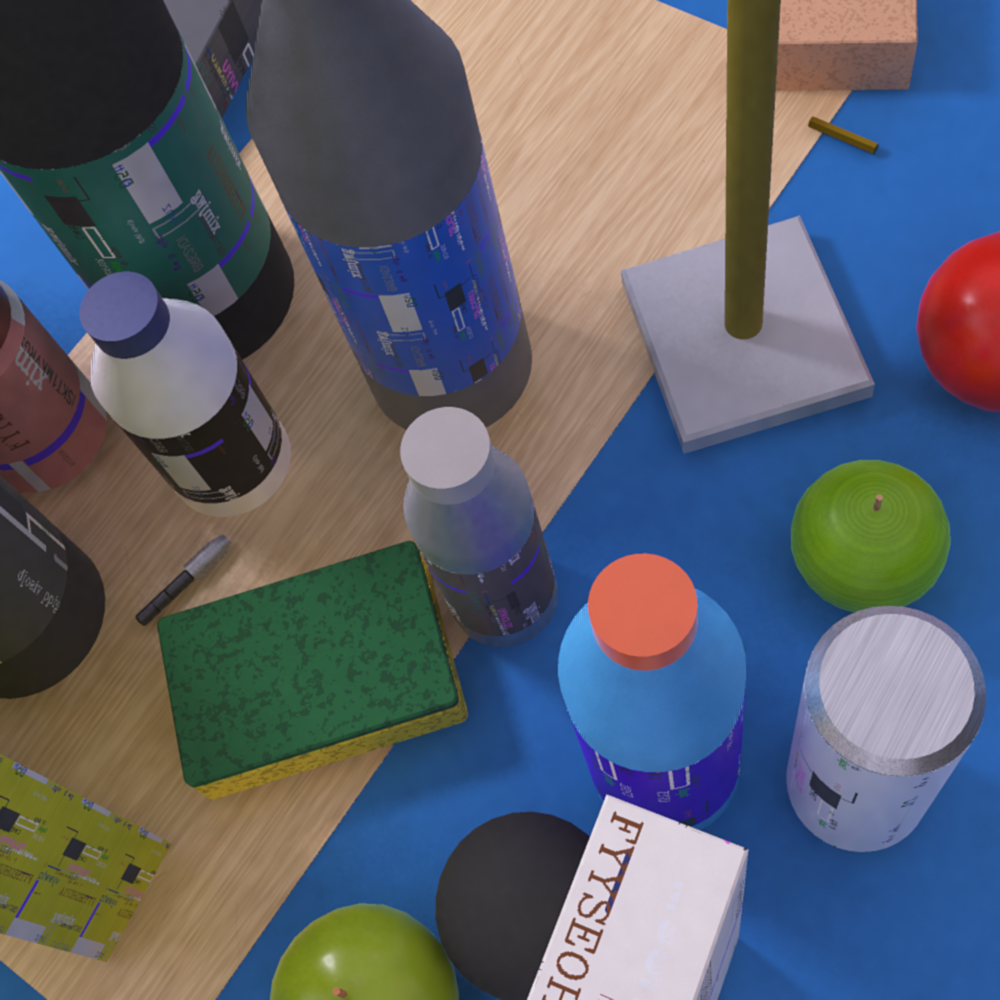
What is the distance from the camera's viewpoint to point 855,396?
597mm

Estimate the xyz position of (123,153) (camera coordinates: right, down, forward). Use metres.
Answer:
(-0.140, -0.129, 0.520)

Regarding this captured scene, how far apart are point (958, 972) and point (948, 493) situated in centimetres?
19.1

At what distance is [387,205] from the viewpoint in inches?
18.47

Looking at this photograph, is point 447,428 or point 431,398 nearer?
point 447,428

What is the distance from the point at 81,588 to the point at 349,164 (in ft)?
0.785

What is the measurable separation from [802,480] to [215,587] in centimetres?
25.8

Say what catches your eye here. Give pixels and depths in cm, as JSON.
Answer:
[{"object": "sponge", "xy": [309, 671], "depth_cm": 55.7}, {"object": "bottle", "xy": [183, 396], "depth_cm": 53.8}]

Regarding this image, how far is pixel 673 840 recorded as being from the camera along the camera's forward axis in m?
0.359

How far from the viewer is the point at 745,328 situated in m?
0.598

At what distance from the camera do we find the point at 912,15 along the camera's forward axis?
64.2 cm

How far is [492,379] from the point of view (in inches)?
23.40

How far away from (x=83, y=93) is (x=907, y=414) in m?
0.355

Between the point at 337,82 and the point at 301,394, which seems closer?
the point at 337,82

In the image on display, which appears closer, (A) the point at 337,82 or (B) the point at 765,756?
(A) the point at 337,82

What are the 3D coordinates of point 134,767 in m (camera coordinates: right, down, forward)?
(-0.152, 0.111, 0.582)

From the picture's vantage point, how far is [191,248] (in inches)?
22.82

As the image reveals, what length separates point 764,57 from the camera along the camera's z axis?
448 millimetres
